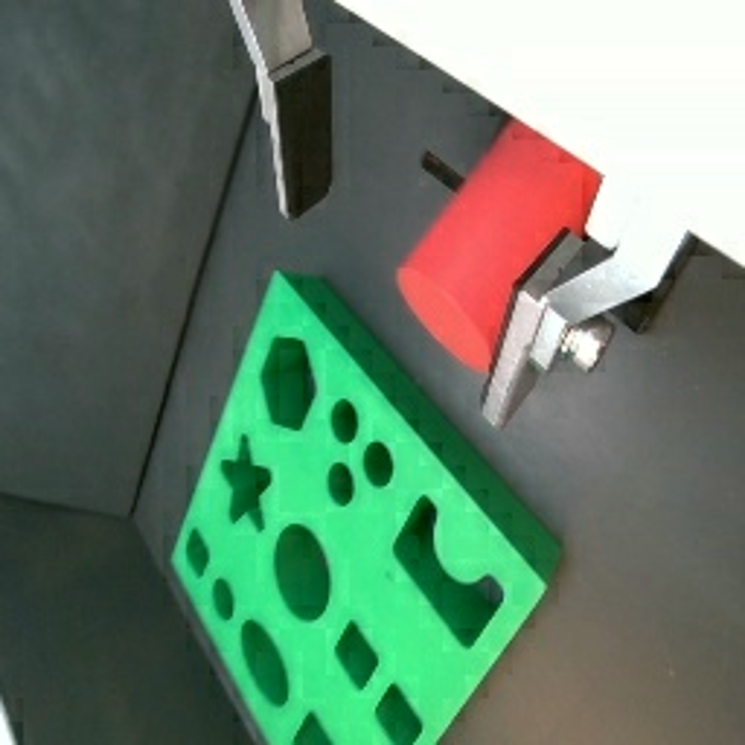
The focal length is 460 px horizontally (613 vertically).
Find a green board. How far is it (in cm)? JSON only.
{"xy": [356, 571], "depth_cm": 29.6}
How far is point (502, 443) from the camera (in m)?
0.292
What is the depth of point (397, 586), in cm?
28.0
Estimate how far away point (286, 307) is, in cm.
32.0
